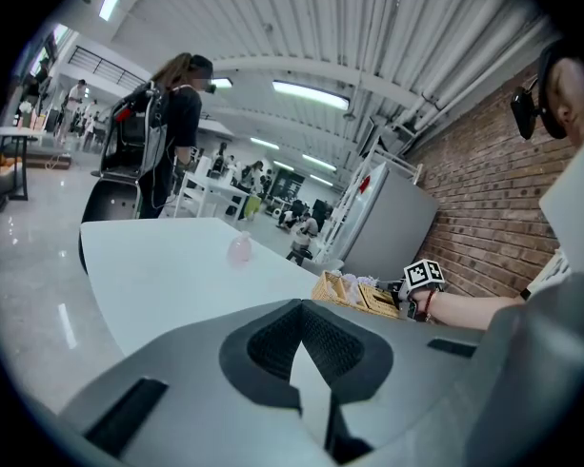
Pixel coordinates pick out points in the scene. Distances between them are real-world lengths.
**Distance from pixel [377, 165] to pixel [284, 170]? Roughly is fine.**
359 cm.

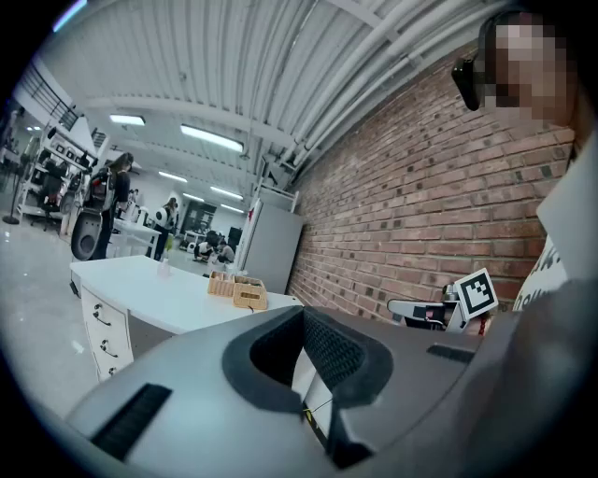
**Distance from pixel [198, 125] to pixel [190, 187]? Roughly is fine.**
266 cm.

